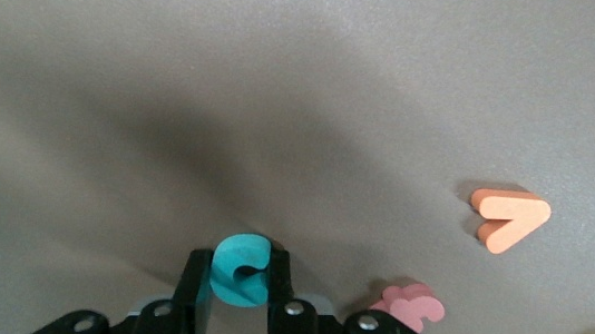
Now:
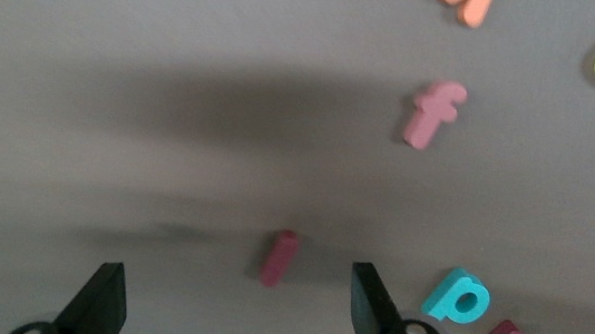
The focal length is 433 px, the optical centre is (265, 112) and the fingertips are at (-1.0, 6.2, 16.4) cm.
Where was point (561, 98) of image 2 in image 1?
out of view
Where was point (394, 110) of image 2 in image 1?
[360, 286]
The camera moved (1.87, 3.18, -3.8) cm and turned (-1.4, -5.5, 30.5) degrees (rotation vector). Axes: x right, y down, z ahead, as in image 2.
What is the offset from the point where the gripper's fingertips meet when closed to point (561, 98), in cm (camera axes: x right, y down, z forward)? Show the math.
In image 1: out of view, so can't triangulate
Depth ≈ 19.9 cm
Right of the camera ≈ 13.8 cm
Down from the camera ≈ -0.7 cm
From the fingertips = (right, down, depth) − fingertips = (13.8, -0.7, 19.9) − (-1.0, 6.2, 16.4) = (14.8, -6.9, 3.5) cm
Would closing now pinch that exact spot? no
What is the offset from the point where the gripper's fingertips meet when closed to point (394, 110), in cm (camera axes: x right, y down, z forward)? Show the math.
In image 1: (360, 286)
Lens distortion: small
With the camera's turn undone = (360, 286) rotated by (1.4, 5.5, -30.5) degrees = (477, 195)
Parallax in y = 195 − 110 = 85 px
Pixels from centre = 195 − 112 = 83 px
Depth = (focal length × move down − pixels from centre × move ahead) / parallax = (433 × 3.18 − 83 × (-3.8)) / 85 = (1376.94 − (-315.4)) / 85 = 1692.34 / 85 = 19.9 cm
Right of the camera = (x − centre x) × depth / focal length = (394 − 265) × 19.9 / 433 = 5.9 cm
Down from the camera = (y − centre y) × depth / focal length = (110 − 112) × 19.9 / 433 = -0.1 cm
From the fingertips = (right, down, depth) − fingertips = (5.9, -0.1, 19.9) − (-1.0, 6.2, 16.4) = (6.9, -6.3, 3.5) cm
Would closing now pinch that exact spot? no
